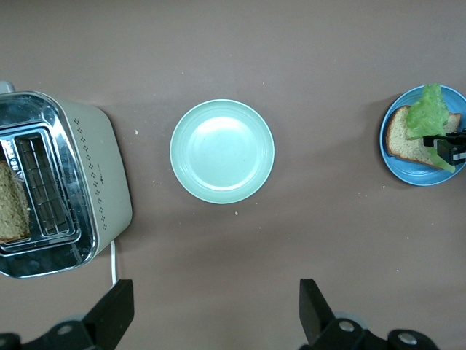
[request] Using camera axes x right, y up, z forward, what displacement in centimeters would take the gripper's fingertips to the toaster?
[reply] (-22.0, 9.8, 20.5)
